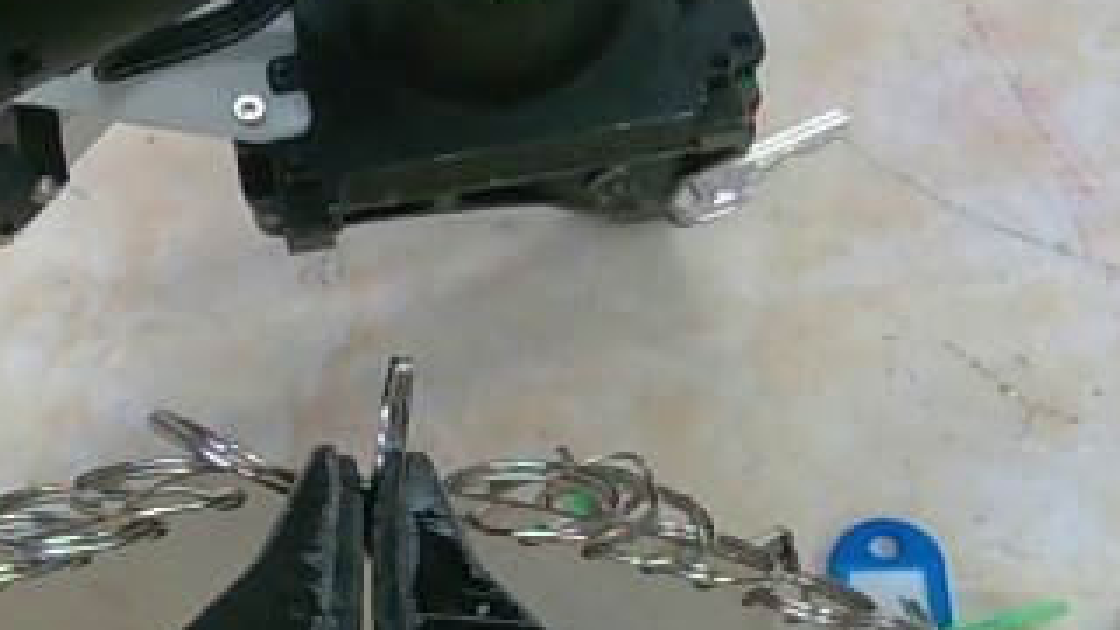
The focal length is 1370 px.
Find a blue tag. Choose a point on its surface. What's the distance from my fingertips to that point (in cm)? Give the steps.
Where the fingertips would meet: pixel (376, 490), depth ≈ 14.9 cm
Blue tag: pixel (890, 558), depth ≈ 27.6 cm
Forward = object depth − fingertip depth = 27.6 − 14.9 = 12.7 cm
Right of the fingertips ≈ 10.5 cm
Down from the fingertips ≈ 3.0 cm
Straight-line distance = √(forward² + right² + down²) = √(12.7² + 10.5² + 3.0²) = 16.7 cm
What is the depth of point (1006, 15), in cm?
35.2
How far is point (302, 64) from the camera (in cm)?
24.7
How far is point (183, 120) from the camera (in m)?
0.244
